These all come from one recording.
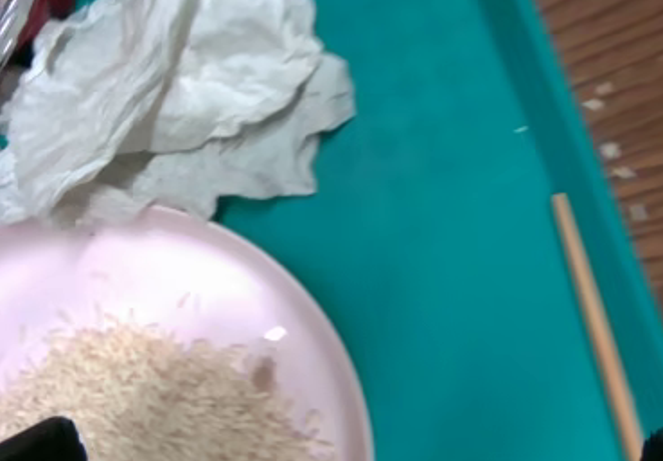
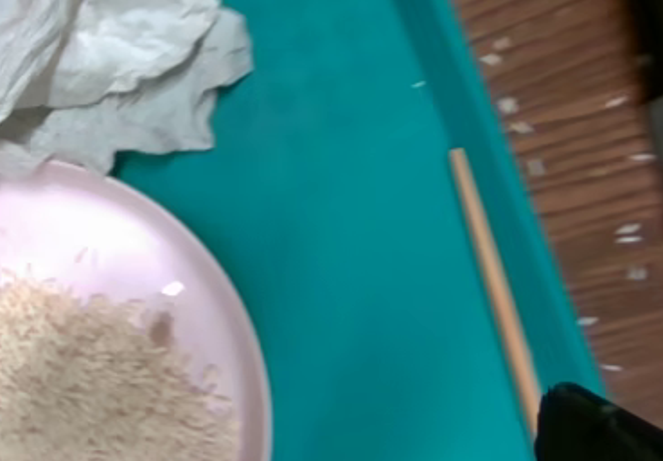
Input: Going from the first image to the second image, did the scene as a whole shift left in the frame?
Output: yes
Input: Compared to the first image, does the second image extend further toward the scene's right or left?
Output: right
